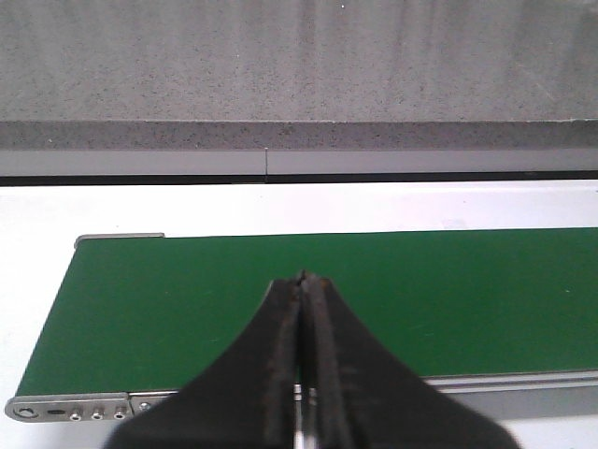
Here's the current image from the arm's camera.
(1) Can you tell if the spot at (473, 320) is more than 800 mm away from the camera? Answer in JSON.
Solution: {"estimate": false}
(2) is the spot at (184, 220) further away than 1000 mm from cam
Answer in JSON.
Solution: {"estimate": false}
(3) Is the spot at (332, 286) nearer than 70 mm to the camera or not? Answer in JSON.
Solution: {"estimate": false}
(4) Depth estimate for the spot at (483, 280), please. Answer in mm. Answer in JSON.
Solution: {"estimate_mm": 397}
(5) Relative to the camera, is the spot at (177, 121) farther off than the spot at (513, 159)? Answer in JSON.
Solution: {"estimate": false}
(6) Now find how far the spot at (177, 121) is from the spot at (483, 280). Answer in mm. Answer in JSON.
Solution: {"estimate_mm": 364}
(7) Say the depth of the spot at (236, 74). Answer in mm. Answer in JSON.
Solution: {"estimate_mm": 626}
